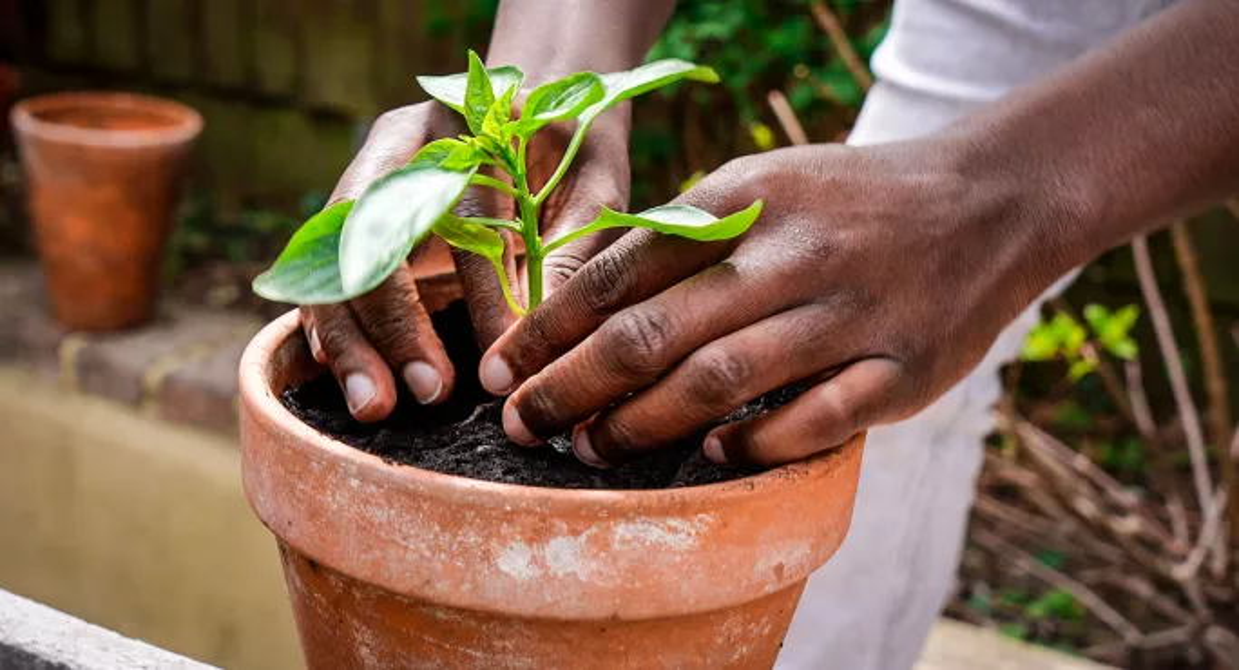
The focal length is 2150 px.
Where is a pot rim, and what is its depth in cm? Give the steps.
Location: (489, 489)
Endpoints: (245, 402), (816, 468)
Apparent size = √((816 - 245)² + (468 - 402)²) = 575 px
Actual size ≈ 18.2 cm
Depth = focal length × actual size / apparent size = 2150 × 18.2 / 575 = 68.1 cm
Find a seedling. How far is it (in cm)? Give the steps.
Location: (457, 163)
Endpoints: (254, 283), (714, 80)
Apparent size = √((714 - 254)² + (283 - 80)²) = 503 px
Actual size ≈ 16.0 cm
Depth = focal length × actual size / apparent size = 2150 × 16.0 / 503 = 68.4 cm
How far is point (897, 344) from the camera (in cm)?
71.6
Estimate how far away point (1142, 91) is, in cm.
75.4
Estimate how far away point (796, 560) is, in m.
0.711
